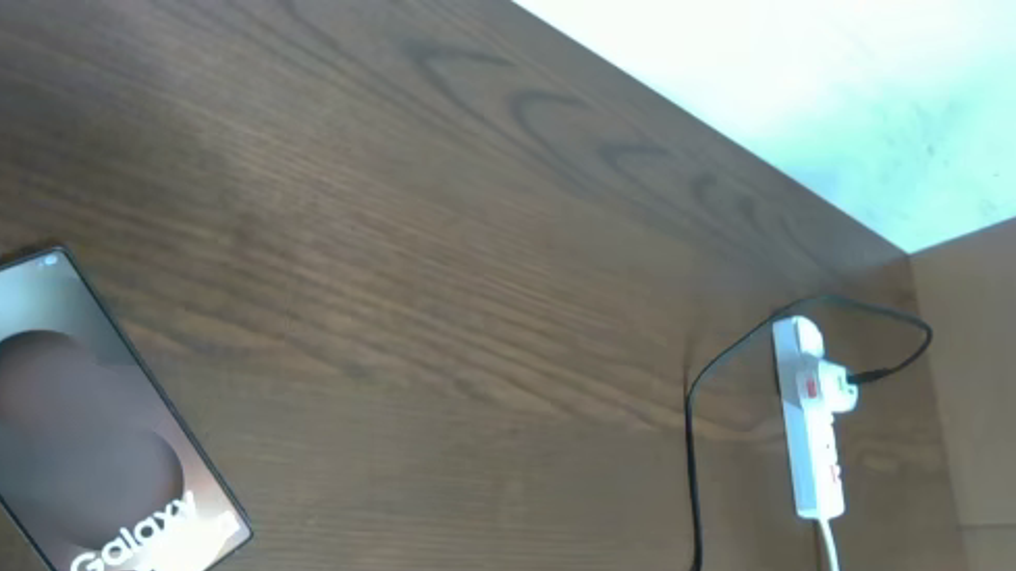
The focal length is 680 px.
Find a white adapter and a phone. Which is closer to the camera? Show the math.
White adapter: at (819, 393), depth ≈ 65.5 cm
Phone: at (11, 349), depth ≈ 28.6 cm
Compare the depths: 28.6 < 65.5
Closer to the camera: phone
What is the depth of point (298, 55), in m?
0.418
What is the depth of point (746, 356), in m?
0.676
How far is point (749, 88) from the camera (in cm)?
68.5
